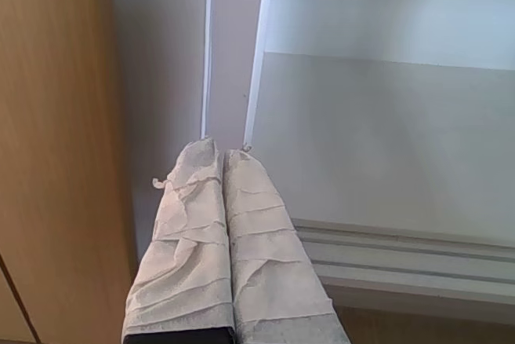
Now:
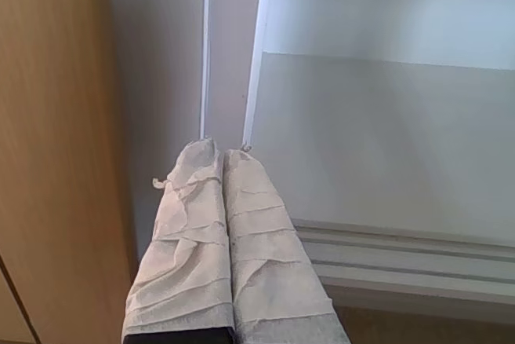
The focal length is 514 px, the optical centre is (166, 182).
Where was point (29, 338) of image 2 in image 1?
[29, 338]
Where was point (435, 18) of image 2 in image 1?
[435, 18]
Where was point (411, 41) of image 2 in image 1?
[411, 41]
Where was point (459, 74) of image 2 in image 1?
[460, 74]
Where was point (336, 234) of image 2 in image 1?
[336, 234]
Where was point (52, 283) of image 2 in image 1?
[52, 282]
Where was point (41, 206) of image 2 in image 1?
[42, 205]
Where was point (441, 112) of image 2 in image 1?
[442, 112]
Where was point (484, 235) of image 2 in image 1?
[484, 235]
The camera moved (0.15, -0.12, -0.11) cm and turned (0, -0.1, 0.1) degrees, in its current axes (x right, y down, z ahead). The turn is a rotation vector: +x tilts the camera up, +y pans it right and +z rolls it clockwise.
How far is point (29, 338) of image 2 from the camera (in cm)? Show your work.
In image 1: (29, 338)
Lens distortion: small
Corrected for the turn = (29, 338) rotated by (0, 0.1, -0.1) degrees = (30, 338)
Shift in x = 30 - 29 = 1 px, too small to triangulate
Depth by eye ≈ 75.3 cm
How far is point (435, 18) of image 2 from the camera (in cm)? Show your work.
In image 1: (435, 18)
Lens distortion: small
Corrected for the turn = (435, 18) rotated by (0, 0.1, -0.1) degrees = (436, 17)
Shift in x = 436 - 435 = 1 px, too small to triangulate
Depth by eye ≈ 103.3 cm
